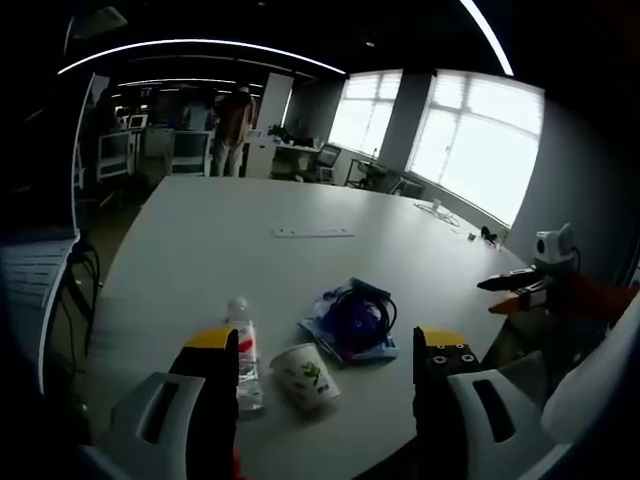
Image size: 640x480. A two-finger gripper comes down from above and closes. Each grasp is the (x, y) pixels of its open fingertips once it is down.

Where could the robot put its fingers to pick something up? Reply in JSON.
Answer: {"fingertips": [[277, 392], [330, 370]]}

